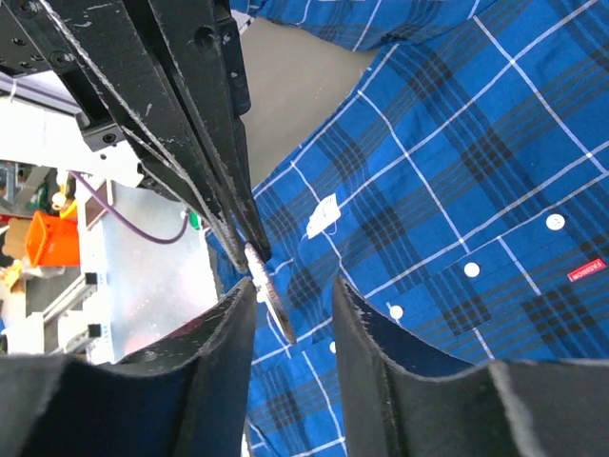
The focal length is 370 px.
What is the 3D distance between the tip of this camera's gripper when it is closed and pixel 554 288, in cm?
25.8

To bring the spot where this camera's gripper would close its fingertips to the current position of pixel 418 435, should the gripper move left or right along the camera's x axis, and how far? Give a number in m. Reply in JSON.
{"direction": "right", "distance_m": 0.021}

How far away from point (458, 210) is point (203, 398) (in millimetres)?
340

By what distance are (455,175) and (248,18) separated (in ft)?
1.51

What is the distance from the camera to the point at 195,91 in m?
0.12

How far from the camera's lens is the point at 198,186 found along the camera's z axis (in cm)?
13.2

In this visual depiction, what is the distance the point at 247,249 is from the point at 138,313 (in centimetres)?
65.7

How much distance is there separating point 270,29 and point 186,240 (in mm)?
366

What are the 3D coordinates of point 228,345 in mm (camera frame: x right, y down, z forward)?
(-18, 27, 88)

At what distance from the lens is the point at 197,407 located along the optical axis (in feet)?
0.20

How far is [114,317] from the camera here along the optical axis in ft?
2.51

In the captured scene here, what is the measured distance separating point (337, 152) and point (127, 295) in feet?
1.77

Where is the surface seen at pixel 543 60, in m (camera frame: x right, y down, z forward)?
(0.205, -0.147, 0.316)

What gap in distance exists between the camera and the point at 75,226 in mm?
2552

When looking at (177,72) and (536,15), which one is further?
(536,15)

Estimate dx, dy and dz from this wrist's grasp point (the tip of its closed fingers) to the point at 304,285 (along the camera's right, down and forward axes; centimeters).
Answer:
(0.3, 4.4, 29.9)

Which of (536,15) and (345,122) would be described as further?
(345,122)

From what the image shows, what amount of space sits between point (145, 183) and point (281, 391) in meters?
0.32

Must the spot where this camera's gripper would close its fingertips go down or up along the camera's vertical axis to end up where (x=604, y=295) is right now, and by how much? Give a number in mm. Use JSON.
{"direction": "down", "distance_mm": 28}

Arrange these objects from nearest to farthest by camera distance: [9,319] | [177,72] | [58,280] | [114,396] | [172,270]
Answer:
[114,396]
[177,72]
[172,270]
[58,280]
[9,319]

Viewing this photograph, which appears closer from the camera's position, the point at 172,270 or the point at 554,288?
the point at 554,288

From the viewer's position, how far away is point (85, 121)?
164 mm

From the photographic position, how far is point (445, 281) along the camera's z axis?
1.171ft

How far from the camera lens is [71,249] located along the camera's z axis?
8.172 feet

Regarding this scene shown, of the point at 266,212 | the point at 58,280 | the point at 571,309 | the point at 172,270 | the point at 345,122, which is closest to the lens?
the point at 571,309

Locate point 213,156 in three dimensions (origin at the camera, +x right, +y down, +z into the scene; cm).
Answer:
(-3.2, -2.6, 13.1)

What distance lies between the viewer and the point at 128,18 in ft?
0.36
